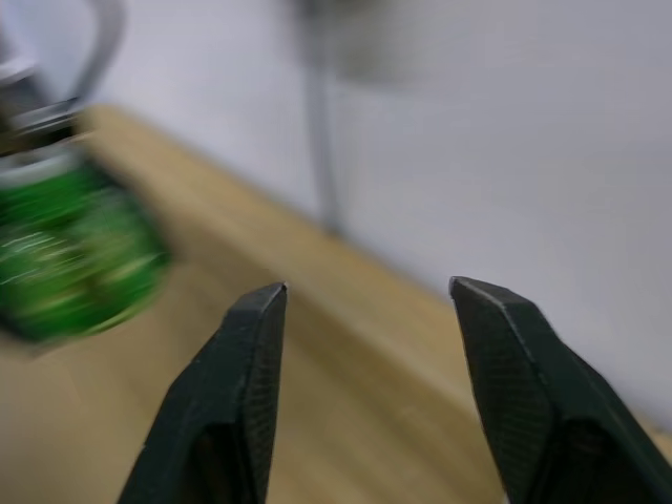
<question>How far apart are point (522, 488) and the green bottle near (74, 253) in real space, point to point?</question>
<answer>~124 mm</answer>
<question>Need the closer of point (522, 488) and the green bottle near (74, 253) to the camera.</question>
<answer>point (522, 488)</answer>
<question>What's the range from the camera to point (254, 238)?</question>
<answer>~306 mm</answer>
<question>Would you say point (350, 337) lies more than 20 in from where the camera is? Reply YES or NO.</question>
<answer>NO</answer>
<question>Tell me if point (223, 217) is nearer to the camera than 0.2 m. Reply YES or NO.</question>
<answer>NO</answer>
